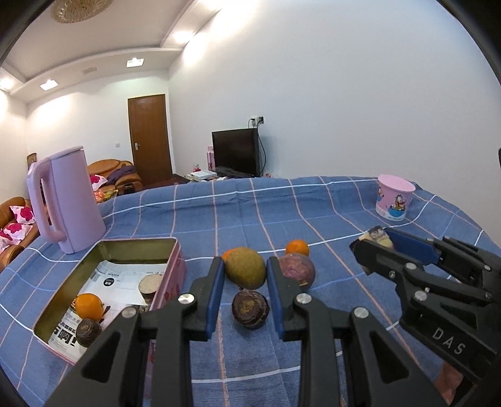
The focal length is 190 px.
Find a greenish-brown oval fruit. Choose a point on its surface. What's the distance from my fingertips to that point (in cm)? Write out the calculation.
Where the fingertips would meet: at (244, 264), depth: about 13.1 cm
Greenish-brown oval fruit: at (244, 265), depth: about 11.1 cm
Ahead = object depth - fingertip depth = 11.1 - 13.1 = -2.0 cm
Right of the fingertips: about 0.0 cm
Down from the fingertips: about -0.5 cm
Distance = sqrt(ahead^2 + right^2 + down^2) = sqrt((-2.0)^2 + 0.0^2 + (-0.5)^2) = 2.1 cm
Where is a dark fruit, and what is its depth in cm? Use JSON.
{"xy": [249, 306], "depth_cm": 16.9}
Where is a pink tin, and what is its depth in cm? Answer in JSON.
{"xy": [395, 191], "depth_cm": 31.6}
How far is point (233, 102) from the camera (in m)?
1.840
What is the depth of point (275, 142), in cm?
156.3
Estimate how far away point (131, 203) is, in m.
0.405
